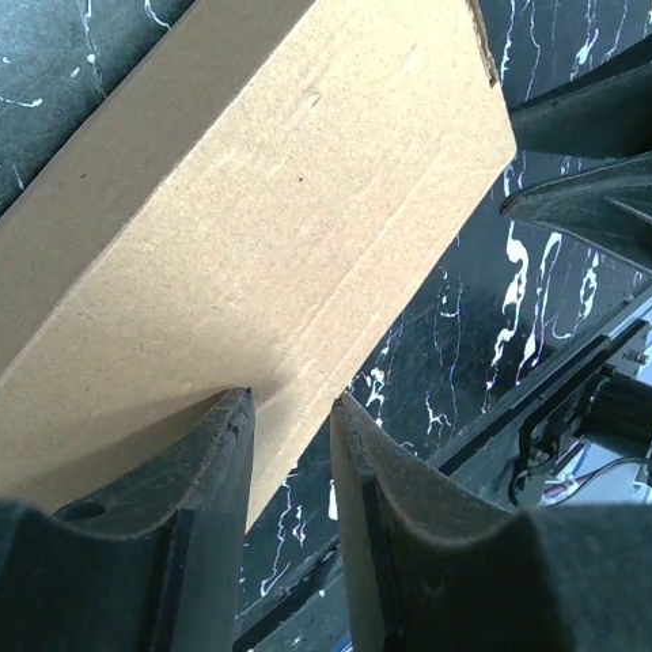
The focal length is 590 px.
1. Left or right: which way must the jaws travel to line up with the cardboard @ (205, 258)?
left
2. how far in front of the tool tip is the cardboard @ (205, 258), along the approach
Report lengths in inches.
0.4
